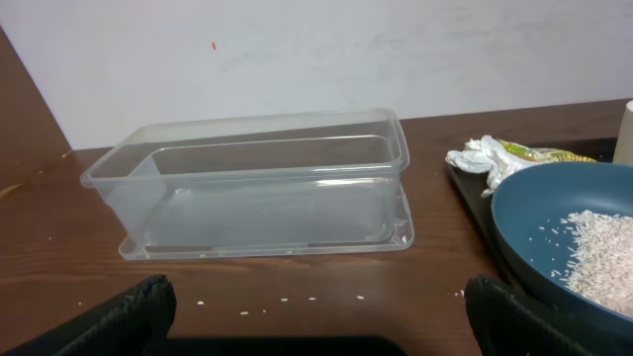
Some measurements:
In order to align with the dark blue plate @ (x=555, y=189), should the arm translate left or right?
That's right.
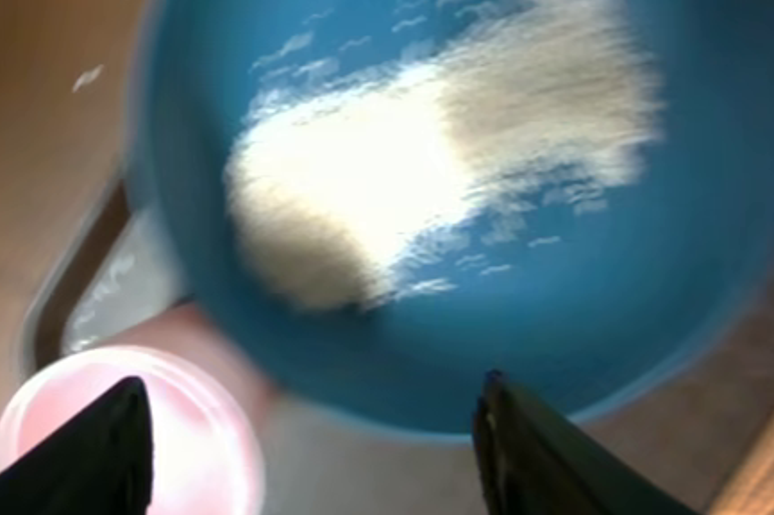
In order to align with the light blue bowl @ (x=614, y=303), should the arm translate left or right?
That's right.
